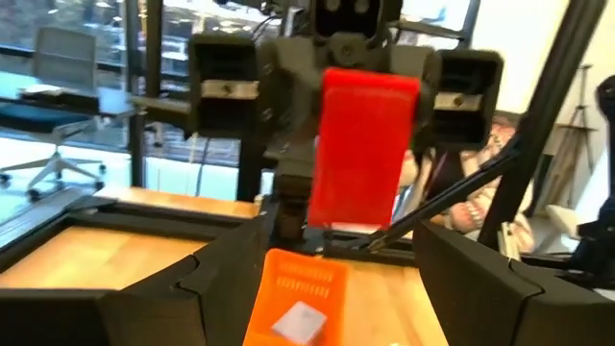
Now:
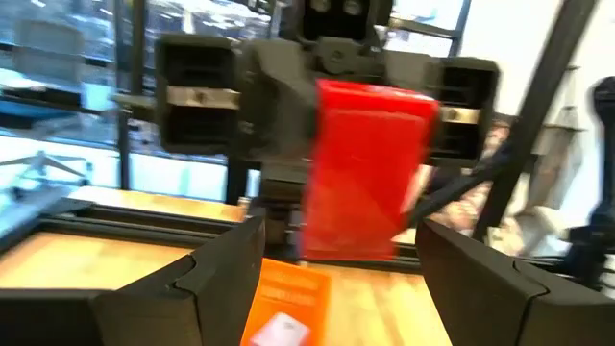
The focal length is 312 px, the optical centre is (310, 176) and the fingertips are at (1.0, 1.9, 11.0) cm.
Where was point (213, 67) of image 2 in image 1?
[238, 63]
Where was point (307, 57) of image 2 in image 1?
[320, 51]
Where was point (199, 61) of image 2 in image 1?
[226, 57]
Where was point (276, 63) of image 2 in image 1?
[291, 58]
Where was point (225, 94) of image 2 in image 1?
[247, 86]
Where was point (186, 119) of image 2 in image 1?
[216, 109]
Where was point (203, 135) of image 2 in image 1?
[230, 121]
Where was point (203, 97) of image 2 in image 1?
[229, 89]
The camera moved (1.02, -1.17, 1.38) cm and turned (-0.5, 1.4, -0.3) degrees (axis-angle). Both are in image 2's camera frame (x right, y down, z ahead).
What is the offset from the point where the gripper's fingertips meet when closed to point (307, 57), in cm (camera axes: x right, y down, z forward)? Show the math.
Match in image 1: (320, 51)
Lens distortion: small
With the camera's turn undone = (320, 51) rotated by (0.5, -1.4, 0.3) degrees = (313, 48)
Parallax in y = 48 - 57 = -9 px, too small to triangulate
Depth ≈ 15.0 cm
Right of the camera = (x - centre x) * depth / focal length = (307 - 310) * 15.0 / 312 = -0.1 cm
Down from the camera = (y - centre y) * depth / focal length = (57 - 176) * 15.0 / 312 = -5.7 cm
Offset = (right, down, depth) - fingertips = (-0.1, -5.7, 15.0) - (1.0, 1.9, 11.0) = (-1.1, -7.6, 4.0) cm
Between the fingers? no
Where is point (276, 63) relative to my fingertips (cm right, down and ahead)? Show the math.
Match in image 1: (291, 58)
Lens distortion: small
With the camera's turn undone = (291, 58) rotated by (0.5, -1.4, 0.3) degrees = (284, 55)
Parallax in x = 284 - 276 = 8 px, too small to triangulate
Depth ≈ 14.6 cm
Right of the camera = (x - centre x) * depth / focal length = (276 - 310) * 14.6 / 312 = -1.6 cm
Down from the camera = (y - centre y) * depth / focal length = (63 - 176) * 14.6 / 312 = -5.3 cm
Offset = (right, down, depth) - fingertips = (-1.6, -5.3, 14.6) - (1.0, 1.9, 11.0) = (-2.6, -7.2, 3.6) cm
Between the fingers? no
